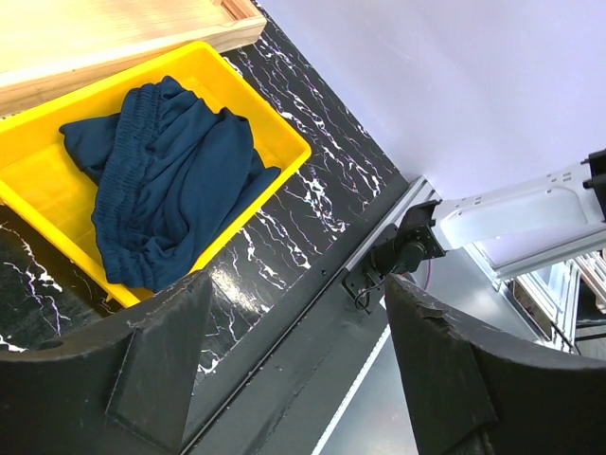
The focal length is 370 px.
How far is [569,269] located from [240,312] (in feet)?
3.574

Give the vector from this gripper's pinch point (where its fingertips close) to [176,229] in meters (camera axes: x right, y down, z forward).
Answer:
(-0.135, -0.020, 0.246)

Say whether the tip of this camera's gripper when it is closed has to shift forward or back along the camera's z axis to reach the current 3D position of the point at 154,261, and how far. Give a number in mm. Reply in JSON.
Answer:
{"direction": "forward", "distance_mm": 208}

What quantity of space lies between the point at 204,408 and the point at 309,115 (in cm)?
55.4

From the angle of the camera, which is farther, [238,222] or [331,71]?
[331,71]

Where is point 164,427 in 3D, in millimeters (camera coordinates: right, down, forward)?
(-38, 53, 99)

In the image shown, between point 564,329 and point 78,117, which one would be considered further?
point 564,329

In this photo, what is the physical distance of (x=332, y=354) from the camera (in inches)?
21.02

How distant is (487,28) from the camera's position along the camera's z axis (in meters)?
0.650

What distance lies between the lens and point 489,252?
0.873 m

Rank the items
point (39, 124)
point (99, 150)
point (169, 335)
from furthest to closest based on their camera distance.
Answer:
point (99, 150), point (39, 124), point (169, 335)

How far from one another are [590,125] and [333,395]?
0.639 metres

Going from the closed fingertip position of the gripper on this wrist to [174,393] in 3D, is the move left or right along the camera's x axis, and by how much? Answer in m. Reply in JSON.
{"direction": "left", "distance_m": 0.036}

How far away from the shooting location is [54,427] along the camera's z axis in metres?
0.058

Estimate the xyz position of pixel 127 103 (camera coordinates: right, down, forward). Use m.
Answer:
(-0.221, -0.159, 0.457)

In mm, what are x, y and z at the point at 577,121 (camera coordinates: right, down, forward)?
(489, -195, 654)

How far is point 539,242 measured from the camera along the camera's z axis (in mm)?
800

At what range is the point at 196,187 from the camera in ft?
1.445

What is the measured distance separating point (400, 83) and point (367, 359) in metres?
0.561

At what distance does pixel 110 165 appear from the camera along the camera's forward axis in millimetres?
415

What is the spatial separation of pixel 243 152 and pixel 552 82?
21.94 inches

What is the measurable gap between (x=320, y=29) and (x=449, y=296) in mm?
628

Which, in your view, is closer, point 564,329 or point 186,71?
point 186,71

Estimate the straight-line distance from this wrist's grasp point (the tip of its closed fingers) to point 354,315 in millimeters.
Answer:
459

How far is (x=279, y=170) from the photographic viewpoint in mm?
531

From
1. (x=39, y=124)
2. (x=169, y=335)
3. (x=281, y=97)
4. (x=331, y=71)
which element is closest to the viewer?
(x=169, y=335)

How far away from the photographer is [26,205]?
34.7cm
